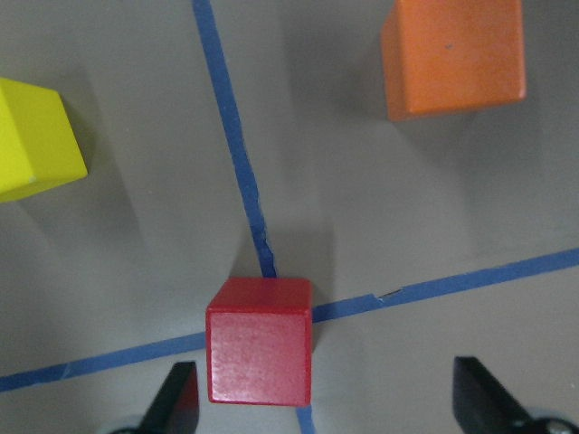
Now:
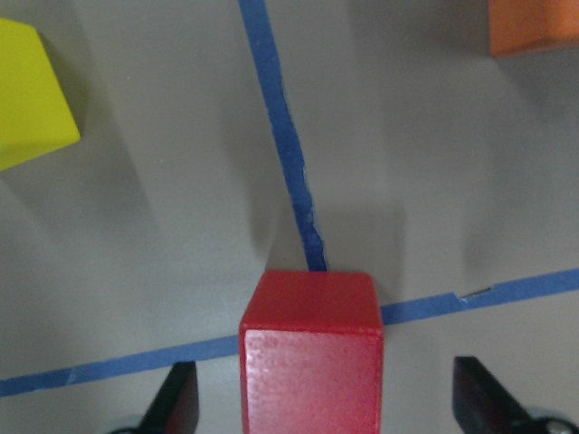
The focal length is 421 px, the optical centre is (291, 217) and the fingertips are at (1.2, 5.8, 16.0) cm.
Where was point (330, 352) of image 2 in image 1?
[272, 328]
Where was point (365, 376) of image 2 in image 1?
[299, 345]
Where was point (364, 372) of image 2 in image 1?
[297, 342]
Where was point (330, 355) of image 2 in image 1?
[272, 330]
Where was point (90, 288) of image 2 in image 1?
[88, 294]
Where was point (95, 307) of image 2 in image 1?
[90, 311]
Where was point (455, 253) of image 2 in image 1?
[372, 263]
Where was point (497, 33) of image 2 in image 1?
[390, 105]
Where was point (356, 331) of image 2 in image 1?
[291, 311]
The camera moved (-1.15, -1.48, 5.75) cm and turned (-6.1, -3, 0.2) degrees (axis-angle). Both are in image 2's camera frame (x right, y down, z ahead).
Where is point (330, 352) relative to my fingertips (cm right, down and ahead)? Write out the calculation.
In image 1: (272, 328)
Lens distortion: small
Corrected for the turn = (272, 328) rotated by (6.1, 3, -0.2) degrees = (295, 281)
Shift in y = 281 - 352 = -71 px
Pixels from centre = 281 - 217 = 64 px
Depth = (focal length * move down - pixels from centre * move ahead) / shift = (421 * (-1.48) - 64 * 5.75) / (-71) = (-623.08 - 368) / (-71) = -991.08 / (-71) = 14.0 cm
Right of the camera = (x - centre x) * depth / focal length = (330 - 291) * 14.0 / 421 = 1.3 cm
Down from the camera = (y - centre y) * depth / focal length = (352 - 217) * 14.0 / 421 = 4.5 cm
Offset = (right, down, depth) - fingertips = (1.3, 4.5, 14.0) - (1.2, 5.8, 16.0) = (0.1, -1.3, -2.0) cm
If I closed now, would that point be between the fingertips? maybe
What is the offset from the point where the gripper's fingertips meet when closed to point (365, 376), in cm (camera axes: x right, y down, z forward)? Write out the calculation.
In image 1: (299, 345)
Lens distortion: small
Corrected for the turn = (299, 345) rotated by (6.1, 3, -0.2) degrees = (321, 298)
Shift in y = 298 - 376 = -78 px
Pixels from centre = 298 - 217 = 81 px
Depth = (focal length * move down - pixels from centre * move ahead) / shift = (421 * (-1.48) - 81 * 5.75) / (-78) = (-623.08 - 465.75) / (-78) = -1088.83 / (-78) = 14.0 cm
Right of the camera = (x - centre x) * depth / focal length = (365 - 291) * 14.0 / 421 = 2.5 cm
Down from the camera = (y - centre y) * depth / focal length = (376 - 217) * 14.0 / 421 = 5.3 cm
Offset = (right, down, depth) - fingertips = (2.5, 5.3, 14.0) - (1.2, 5.8, 16.0) = (1.3, -0.5, -2.0) cm
If I closed now, would that point be between the fingertips? yes
